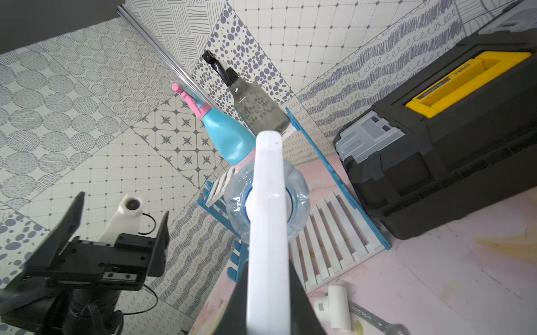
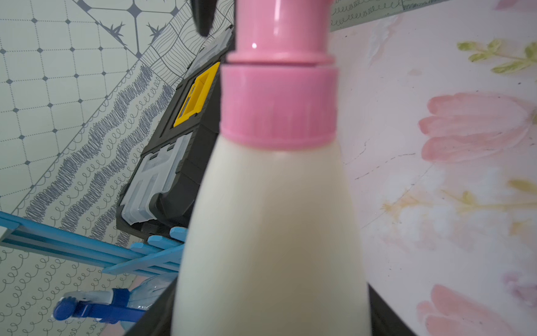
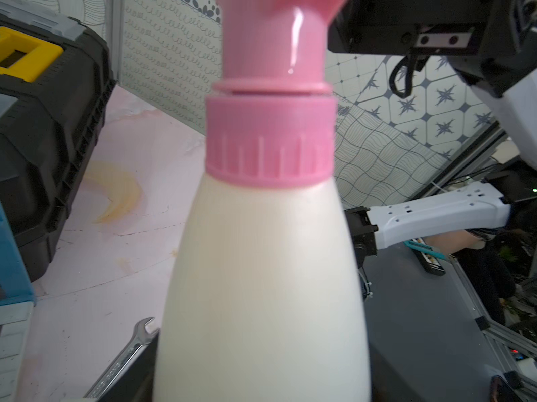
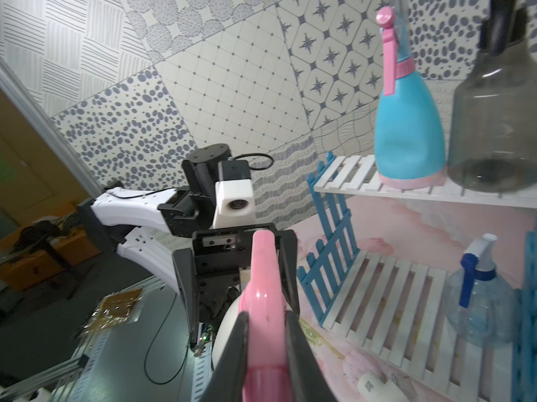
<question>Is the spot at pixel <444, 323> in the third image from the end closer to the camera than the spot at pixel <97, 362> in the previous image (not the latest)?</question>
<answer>Yes.</answer>
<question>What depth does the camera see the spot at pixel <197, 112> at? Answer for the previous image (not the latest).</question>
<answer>719 millimeters.</answer>
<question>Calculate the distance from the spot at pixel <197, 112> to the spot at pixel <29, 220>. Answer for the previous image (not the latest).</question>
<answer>585 millimeters.</answer>
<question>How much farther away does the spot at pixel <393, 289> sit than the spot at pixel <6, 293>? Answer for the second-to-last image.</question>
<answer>345 millimeters.</answer>
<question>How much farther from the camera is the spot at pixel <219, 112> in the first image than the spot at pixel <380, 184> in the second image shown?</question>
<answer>123 millimeters.</answer>
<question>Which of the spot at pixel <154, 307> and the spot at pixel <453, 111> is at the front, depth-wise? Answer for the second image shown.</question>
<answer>The spot at pixel <154, 307>.</answer>
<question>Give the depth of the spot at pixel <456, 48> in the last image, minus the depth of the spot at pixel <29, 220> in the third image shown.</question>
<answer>335 millimeters.</answer>
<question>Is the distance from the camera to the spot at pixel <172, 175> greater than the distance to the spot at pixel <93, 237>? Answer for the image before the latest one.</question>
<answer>Yes.</answer>
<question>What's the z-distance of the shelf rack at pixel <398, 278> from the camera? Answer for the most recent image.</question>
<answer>500 millimeters.</answer>
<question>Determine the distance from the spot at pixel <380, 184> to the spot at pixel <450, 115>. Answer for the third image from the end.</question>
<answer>123 millimeters.</answer>
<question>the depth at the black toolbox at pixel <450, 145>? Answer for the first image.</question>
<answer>261 millimeters.</answer>
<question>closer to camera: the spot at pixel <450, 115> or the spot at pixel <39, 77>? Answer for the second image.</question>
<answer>The spot at pixel <450, 115>.</answer>
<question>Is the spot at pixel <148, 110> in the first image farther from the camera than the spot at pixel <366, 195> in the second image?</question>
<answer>Yes.</answer>
